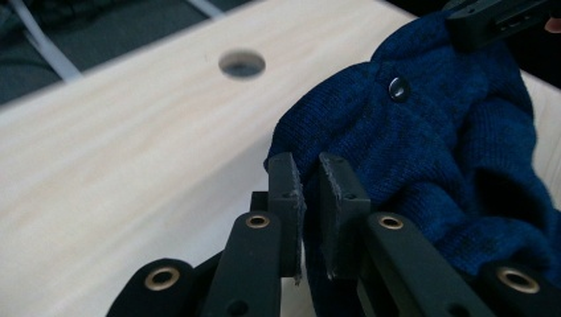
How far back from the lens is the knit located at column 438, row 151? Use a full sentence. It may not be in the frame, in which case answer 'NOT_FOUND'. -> The depth at the knit located at column 438, row 151 is 11.2 centimetres.
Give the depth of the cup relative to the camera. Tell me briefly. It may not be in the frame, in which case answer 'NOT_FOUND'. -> NOT_FOUND
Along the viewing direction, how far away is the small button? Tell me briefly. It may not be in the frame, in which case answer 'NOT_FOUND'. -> The depth of the small button is 12.3 centimetres.
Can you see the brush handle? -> Nope.
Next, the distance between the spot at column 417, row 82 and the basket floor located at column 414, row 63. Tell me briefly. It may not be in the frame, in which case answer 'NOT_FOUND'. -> NOT_FOUND
